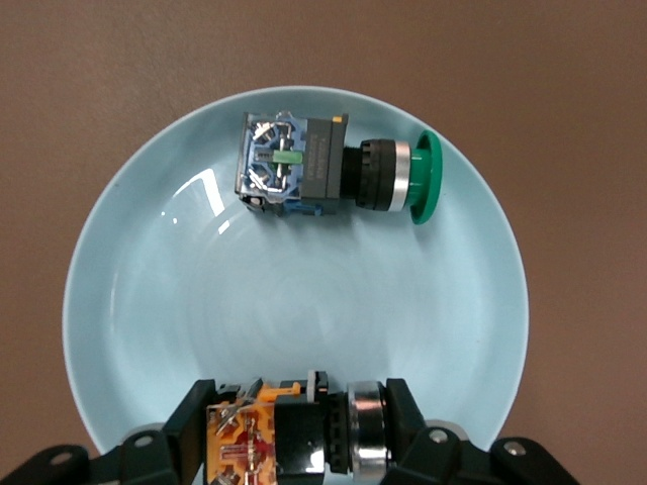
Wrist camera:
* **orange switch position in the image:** (267, 433)
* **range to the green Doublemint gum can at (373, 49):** Can't see any green Doublemint gum can
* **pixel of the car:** Not found
